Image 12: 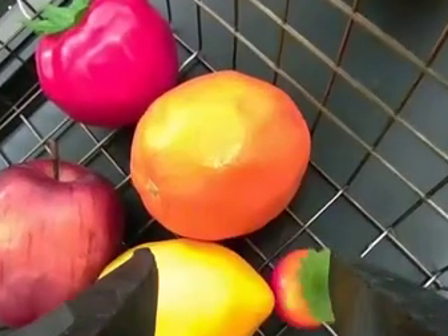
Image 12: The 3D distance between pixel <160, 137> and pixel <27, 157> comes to 5.2 inches.
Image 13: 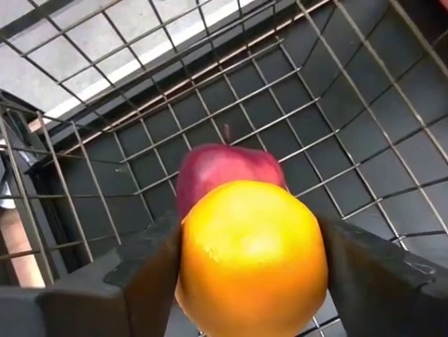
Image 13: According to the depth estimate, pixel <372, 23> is 9.3 inches from the camera.
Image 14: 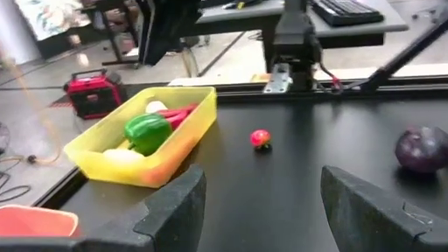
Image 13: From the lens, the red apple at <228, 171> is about 6.4 inches away.
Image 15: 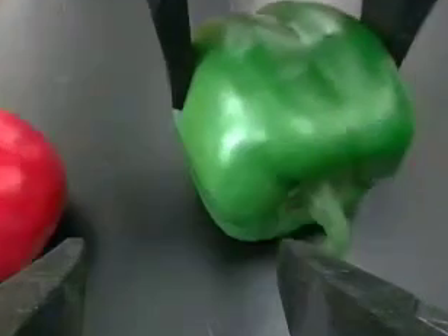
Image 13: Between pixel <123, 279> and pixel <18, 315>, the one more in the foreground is pixel <18, 315>.
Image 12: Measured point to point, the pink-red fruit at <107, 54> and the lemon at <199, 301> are 4.6 inches apart.
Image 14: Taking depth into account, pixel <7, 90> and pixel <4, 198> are 118.1 inches apart.
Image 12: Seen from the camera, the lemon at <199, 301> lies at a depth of 6.4 inches.
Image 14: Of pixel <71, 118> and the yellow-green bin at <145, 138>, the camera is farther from pixel <71, 118>.
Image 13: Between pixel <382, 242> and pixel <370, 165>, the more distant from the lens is pixel <370, 165>.
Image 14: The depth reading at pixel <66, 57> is 212.8 inches.
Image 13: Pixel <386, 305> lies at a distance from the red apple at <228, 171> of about 4.2 inches.
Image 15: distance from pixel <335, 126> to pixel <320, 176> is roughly 0.6 inches
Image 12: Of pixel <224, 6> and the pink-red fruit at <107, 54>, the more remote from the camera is pixel <224, 6>.
